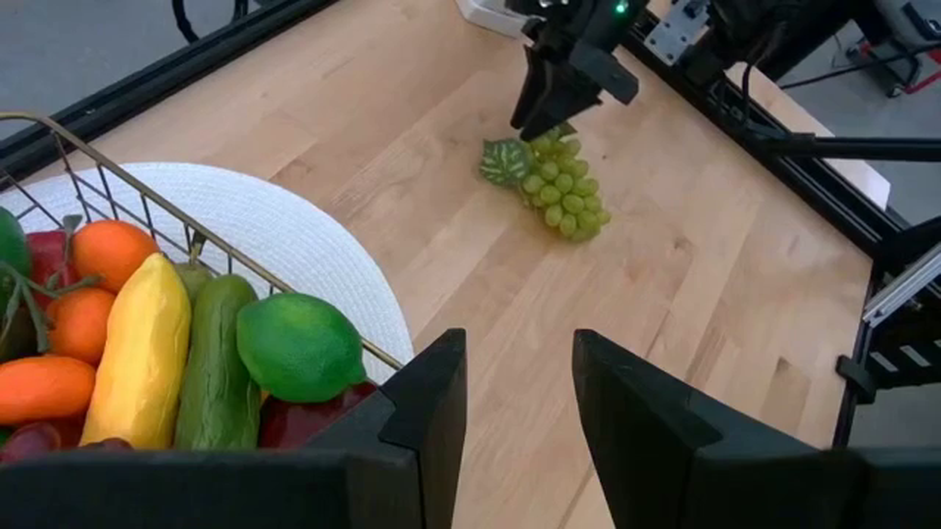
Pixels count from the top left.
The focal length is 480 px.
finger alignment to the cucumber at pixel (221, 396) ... 136 mm to the left, 84 mm down.
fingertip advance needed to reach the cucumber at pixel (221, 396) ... 102 mm.
